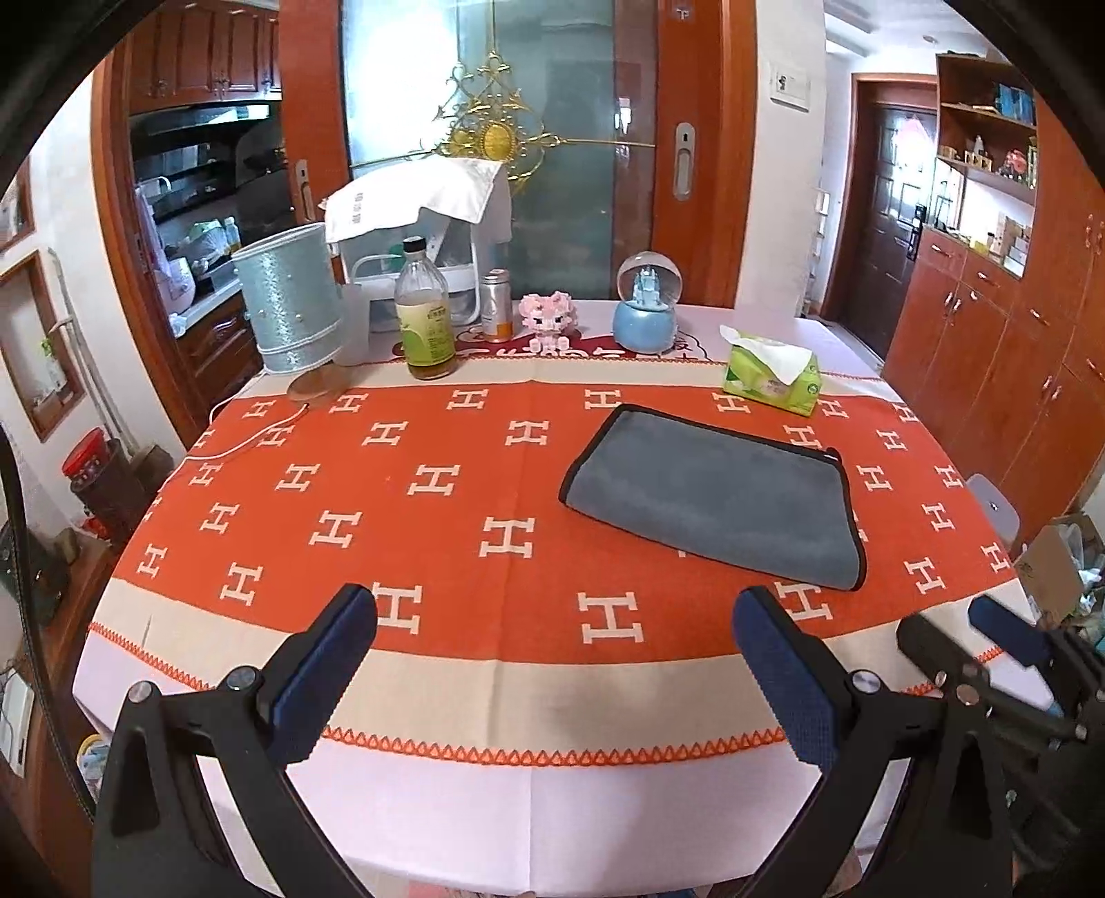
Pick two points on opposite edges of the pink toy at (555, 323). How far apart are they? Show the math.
Physical size ≈ 8.1 cm
Edges: (524, 328), (576, 320)
Size in pixels = √((576 − 524)² + (328 − 320)²) = 53 px
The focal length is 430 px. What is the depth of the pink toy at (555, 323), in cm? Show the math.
Depth = focal length × physical size ÷ size in pixels = 430 × 8.1 ÷ 53 = 65.7 cm
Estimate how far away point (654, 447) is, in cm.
44.9
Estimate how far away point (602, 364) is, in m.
0.604
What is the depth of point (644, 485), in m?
0.400
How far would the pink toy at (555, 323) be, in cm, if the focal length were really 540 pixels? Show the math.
Depth = focal length × physical size ÷ size in pixels = 540 × 8.1 ÷ 53 = 82.5 cm
